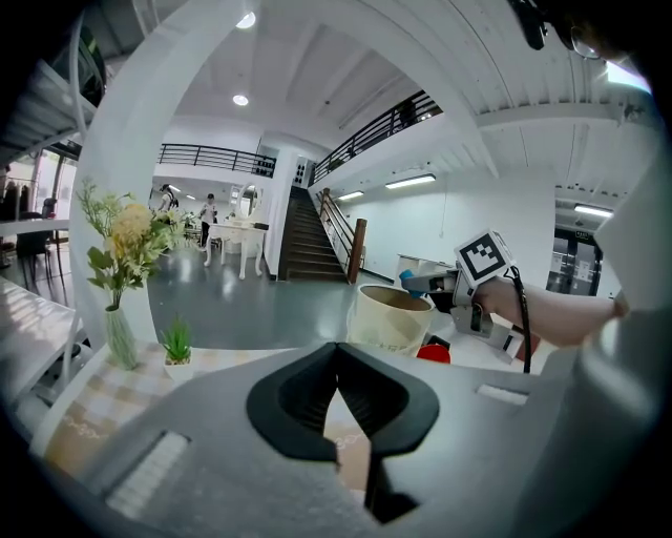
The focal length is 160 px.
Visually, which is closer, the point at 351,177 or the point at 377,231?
the point at 351,177

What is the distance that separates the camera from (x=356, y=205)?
4.891m

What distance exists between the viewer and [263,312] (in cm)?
146.6

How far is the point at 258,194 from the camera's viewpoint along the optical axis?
2.456 m

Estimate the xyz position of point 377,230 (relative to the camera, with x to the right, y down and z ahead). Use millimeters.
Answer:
(1123, -963, 4100)

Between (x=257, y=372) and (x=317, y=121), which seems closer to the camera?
(x=257, y=372)

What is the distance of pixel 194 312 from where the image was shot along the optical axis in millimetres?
1133

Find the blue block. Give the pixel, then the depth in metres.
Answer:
[406,274], 0.310 metres

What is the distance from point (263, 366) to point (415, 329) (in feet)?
0.905

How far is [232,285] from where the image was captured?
188.5 centimetres

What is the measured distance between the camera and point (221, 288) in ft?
5.639

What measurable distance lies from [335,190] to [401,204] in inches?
90.82

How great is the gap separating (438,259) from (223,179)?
20.621ft

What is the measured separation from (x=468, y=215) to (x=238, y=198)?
4075mm

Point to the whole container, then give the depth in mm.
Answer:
[389, 316], 269 mm

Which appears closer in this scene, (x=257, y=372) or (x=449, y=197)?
(x=257, y=372)

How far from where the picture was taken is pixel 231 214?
250.4 centimetres

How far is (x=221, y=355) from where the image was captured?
27.7cm

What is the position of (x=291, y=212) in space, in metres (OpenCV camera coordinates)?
(-0.667, -0.817, 2.285)
